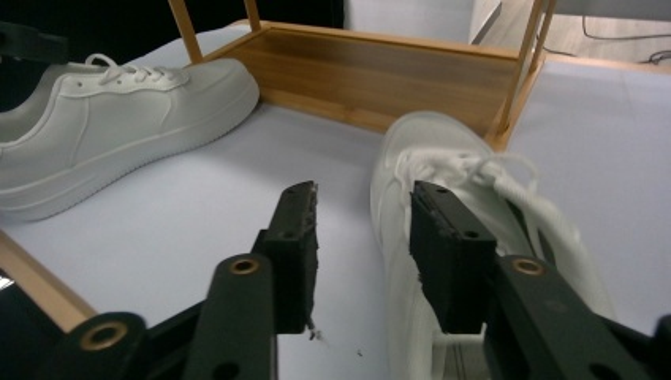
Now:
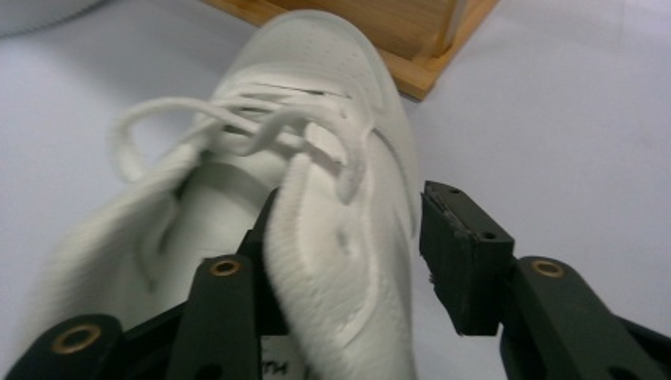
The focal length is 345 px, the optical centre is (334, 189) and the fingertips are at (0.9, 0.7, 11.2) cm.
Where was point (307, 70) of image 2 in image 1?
[444, 146]
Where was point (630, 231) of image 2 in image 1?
out of view
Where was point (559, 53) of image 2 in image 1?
[589, 122]
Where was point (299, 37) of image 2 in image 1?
[425, 128]
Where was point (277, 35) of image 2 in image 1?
[408, 128]
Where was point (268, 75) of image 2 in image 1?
[430, 149]
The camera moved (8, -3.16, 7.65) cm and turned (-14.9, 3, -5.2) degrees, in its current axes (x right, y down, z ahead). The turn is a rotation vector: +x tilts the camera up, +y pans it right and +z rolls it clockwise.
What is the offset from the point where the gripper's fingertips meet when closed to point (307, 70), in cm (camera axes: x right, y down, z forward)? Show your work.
In image 1: (444, 146)
Lens distortion: small
Without the rotation = (444, 146) rotated by (14.9, -3, 5.2) degrees = (439, 61)
Parallax in x = 439 − 307 = 132 px
Pixels from centre = 439 − 334 = 105 px
Depth = (focal length × move right − pixels from centre × move ahead) / parallax = (345 × 8 − 105 × 7.65) / 132 = (2760 − 803.25) / 132 = 1956.75 / 132 = 14.8 cm
Right of the camera = (x − centre x) × depth / focal length = (307 − 334) × 14.8 / 345 = -1.2 cm
Down from the camera = (y − centre y) × depth / focal length = (70 − 189) × 14.8 / 345 = -5.1 cm
Offset = (right, down, depth) − fingertips = (-1.2, -5.1, 14.8) − (0.9, 0.7, 11.2) = (-2.1, -5.8, 3.6) cm
Between the fingers? no
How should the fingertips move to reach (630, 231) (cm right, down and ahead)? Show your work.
In image 1: out of view, so can't triangulate
Depth ≈ 17.9 cm
Right of the camera = (x − centre x) × depth / focal length = (630 − 334) × 17.9 / 345 = 15.4 cm
Down from the camera = (y − centre y) × depth / focal length = (231 − 189) × 17.9 / 345 = 2.2 cm
Offset = (right, down, depth) − fingertips = (15.4, 2.2, 17.9) − (0.9, 0.7, 11.2) = (14.5, 1.5, 6.7) cm
Between the fingers? no
